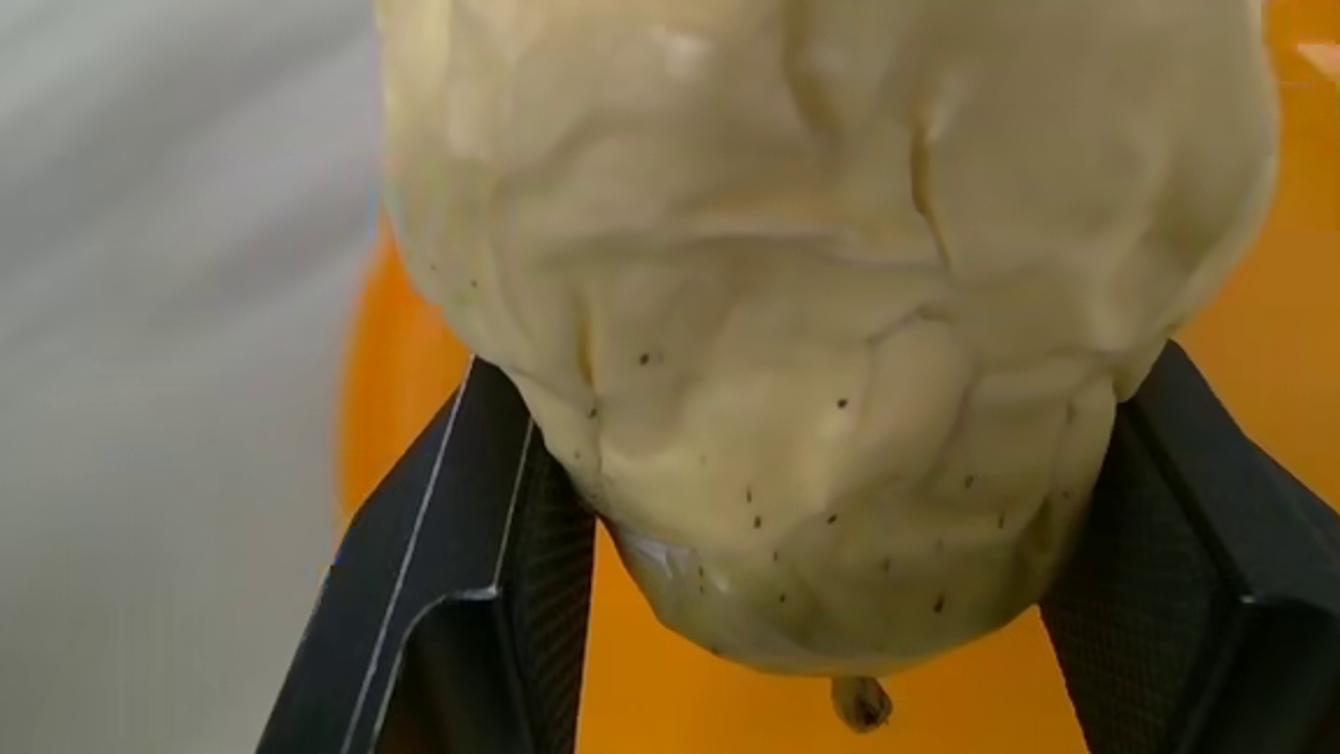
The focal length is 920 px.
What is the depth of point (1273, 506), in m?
0.060
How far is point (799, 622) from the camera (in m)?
0.063
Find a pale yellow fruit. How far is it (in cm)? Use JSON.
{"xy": [834, 98], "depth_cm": 5.4}
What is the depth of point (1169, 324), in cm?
6.2
